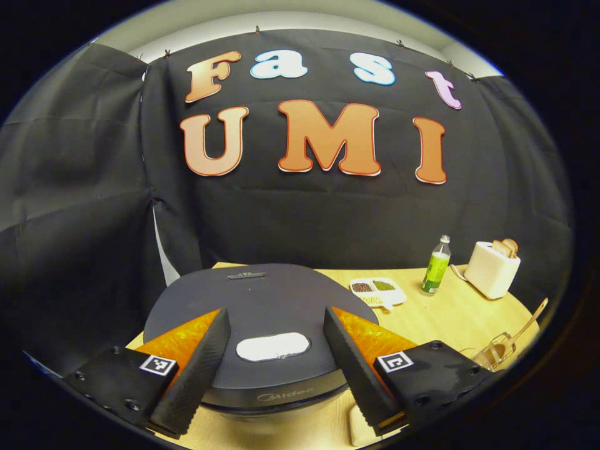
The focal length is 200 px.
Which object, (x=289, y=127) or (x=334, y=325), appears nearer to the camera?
(x=334, y=325)

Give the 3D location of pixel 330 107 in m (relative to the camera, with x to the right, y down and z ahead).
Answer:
(0.129, -0.487, 0.615)

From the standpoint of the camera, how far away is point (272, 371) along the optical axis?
0.317 feet

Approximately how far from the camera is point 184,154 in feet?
2.379

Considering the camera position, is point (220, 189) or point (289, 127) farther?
point (220, 189)

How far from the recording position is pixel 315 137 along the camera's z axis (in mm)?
649

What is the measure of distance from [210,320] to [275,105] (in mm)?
776

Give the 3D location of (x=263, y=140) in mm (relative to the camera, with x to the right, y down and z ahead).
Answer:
(-125, -352, 667)

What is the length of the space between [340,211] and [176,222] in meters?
0.750

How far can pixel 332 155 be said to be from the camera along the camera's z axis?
667mm

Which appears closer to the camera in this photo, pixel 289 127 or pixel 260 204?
pixel 289 127

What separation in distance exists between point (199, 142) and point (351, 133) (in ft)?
1.983

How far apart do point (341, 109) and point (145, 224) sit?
3.270 feet

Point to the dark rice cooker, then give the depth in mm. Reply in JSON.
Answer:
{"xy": [258, 300], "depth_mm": 194}

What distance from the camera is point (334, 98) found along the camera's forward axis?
604 millimetres

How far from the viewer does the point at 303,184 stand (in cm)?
70.8

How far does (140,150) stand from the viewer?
2.173 feet

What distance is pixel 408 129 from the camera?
2.017 feet
